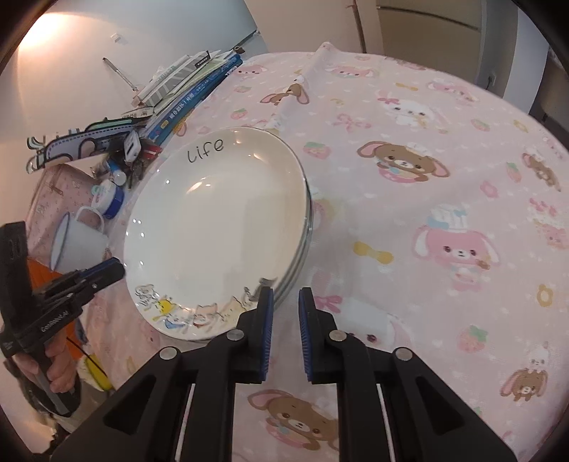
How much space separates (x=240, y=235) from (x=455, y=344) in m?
0.208

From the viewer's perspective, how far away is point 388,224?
17.1cm

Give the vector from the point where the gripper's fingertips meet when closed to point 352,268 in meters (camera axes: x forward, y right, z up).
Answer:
(0.040, 0.054, 0.012)

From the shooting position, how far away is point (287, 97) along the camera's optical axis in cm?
25.2

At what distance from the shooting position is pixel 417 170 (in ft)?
0.588

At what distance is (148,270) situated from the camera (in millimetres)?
193

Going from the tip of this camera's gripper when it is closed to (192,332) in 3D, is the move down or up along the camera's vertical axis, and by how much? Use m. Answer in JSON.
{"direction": "down", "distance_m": 0.036}

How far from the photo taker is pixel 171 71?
0.342 m

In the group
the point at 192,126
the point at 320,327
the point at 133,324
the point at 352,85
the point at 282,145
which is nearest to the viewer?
the point at 320,327

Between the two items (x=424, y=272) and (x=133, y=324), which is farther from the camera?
(x=133, y=324)

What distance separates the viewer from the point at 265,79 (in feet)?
1.054

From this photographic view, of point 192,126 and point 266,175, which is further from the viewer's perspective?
point 192,126

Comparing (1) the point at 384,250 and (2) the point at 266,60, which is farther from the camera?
(2) the point at 266,60

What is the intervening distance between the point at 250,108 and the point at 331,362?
33.7cm

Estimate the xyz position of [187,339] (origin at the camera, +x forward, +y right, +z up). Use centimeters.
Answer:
(13.9, -7.2, -7.6)

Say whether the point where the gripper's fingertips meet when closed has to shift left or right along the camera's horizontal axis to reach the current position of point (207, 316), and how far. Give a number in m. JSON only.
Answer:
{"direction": "left", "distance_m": 0.062}

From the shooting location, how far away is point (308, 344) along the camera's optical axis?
78 mm

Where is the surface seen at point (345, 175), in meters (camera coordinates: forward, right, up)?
(0.200, 0.060, 0.060)

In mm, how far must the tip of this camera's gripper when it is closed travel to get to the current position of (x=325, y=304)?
51

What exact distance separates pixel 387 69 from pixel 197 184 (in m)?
0.345

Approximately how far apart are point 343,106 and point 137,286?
1.040ft

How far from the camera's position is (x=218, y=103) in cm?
32.6

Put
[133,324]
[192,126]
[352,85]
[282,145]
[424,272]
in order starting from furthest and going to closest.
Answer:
[192,126]
[352,85]
[133,324]
[282,145]
[424,272]

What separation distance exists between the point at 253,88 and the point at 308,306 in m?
0.373

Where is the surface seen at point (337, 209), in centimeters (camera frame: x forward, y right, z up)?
(19.1, 4.8, 2.5)

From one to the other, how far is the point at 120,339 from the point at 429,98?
1.783ft

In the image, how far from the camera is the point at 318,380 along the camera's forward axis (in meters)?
0.066
